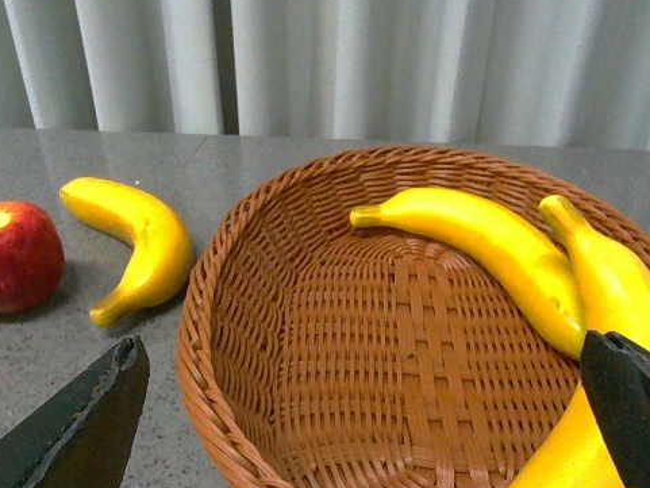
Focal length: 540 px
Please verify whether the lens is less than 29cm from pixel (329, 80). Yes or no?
No.

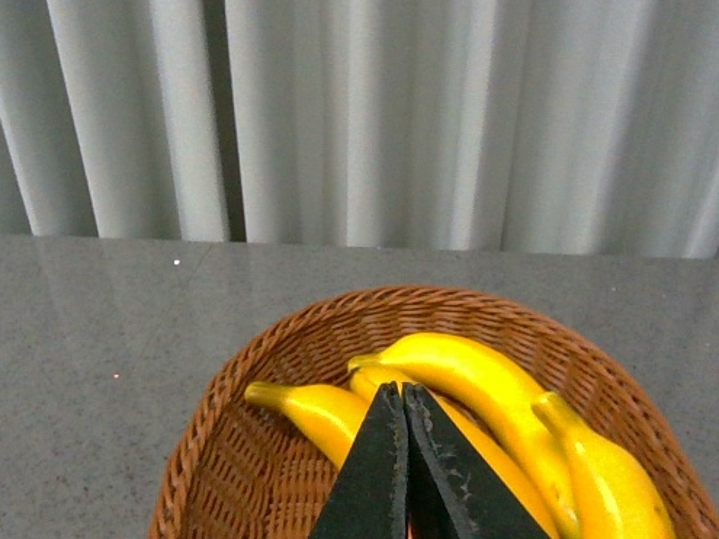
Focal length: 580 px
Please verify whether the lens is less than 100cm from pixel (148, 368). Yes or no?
Yes.

